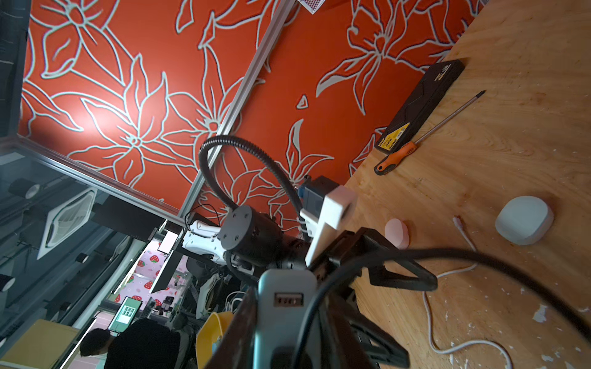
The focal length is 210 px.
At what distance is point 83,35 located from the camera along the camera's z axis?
0.522 meters

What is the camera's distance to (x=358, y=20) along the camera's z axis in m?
0.556

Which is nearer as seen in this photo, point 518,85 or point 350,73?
point 518,85

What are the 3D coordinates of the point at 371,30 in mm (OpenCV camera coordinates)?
(226, -384, 569)

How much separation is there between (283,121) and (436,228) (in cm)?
46.9

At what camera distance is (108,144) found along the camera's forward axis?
2.094 feet

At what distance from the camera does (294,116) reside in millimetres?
647

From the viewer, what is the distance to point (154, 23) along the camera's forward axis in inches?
20.58

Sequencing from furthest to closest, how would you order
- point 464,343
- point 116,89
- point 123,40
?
point 116,89, point 123,40, point 464,343

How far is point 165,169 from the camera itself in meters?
0.685

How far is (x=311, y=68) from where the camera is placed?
1.950 ft

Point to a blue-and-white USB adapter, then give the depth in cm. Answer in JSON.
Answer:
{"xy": [280, 285], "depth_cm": 9.0}

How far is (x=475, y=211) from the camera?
1.094 feet

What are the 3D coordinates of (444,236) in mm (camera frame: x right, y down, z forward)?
(268, 91, 355)

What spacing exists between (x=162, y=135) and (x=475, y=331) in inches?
31.44

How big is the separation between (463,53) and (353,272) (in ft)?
2.192

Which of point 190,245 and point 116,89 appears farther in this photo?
point 116,89

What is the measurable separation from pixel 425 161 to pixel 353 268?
472 millimetres
